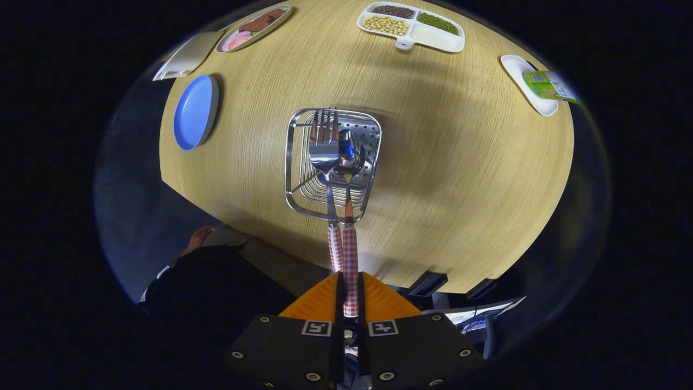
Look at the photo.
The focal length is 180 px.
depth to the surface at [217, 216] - 37.0 centimeters
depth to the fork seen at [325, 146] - 14.7 centimeters
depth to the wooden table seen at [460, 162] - 19.7 centimeters
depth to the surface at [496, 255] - 24.7 centimeters
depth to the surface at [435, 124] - 18.2 centimeters
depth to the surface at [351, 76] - 17.1 centimeters
